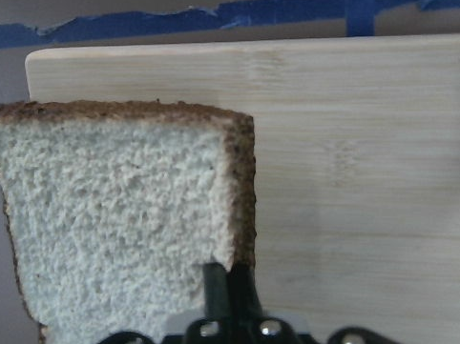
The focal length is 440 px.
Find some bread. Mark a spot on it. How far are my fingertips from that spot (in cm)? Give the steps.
Where the fingertips would meet: at (226, 292), depth ≈ 16.0 cm
Bread: at (129, 194), depth ≈ 16.4 cm
Forward = object depth - fingertip depth = 16.4 - 16.0 = 0.4 cm
Right of the fingertips ≈ -3.6 cm
Down from the fingertips ≈ -3.5 cm
Total distance = √(forward² + right² + down²) = √(0.4² + (-3.6)² + (-3.5)²) = 5.0 cm
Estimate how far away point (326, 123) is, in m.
0.171
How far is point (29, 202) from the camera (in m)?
0.171
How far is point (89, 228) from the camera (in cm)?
17.1
